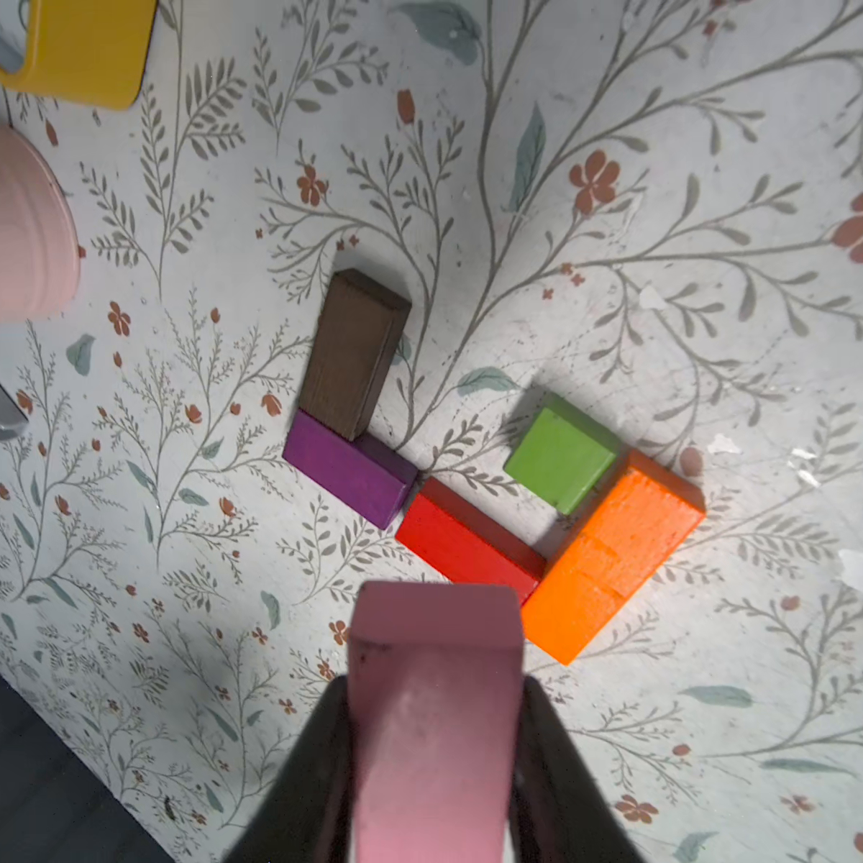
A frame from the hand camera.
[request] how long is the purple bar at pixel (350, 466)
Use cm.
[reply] The maximum extent of the purple bar at pixel (350, 466) is roughly 6.0 centimetres.
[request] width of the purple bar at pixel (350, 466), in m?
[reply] Width-wise, the purple bar at pixel (350, 466) comes in at 0.031 metres.
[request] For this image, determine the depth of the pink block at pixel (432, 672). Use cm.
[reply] Along the camera's viewing axis, the pink block at pixel (432, 672) is 7.7 centimetres out.
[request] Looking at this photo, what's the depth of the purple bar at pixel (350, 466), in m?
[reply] From the viewpoint of this photo, the purple bar at pixel (350, 466) is 0.211 metres away.
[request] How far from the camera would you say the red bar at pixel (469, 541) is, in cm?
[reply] From where the picture was taken, the red bar at pixel (469, 541) is about 20.2 centimetres away.
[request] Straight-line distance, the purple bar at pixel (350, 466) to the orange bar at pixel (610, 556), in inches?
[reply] The real-world distance between the purple bar at pixel (350, 466) and the orange bar at pixel (610, 556) is approximately 4.4 inches.
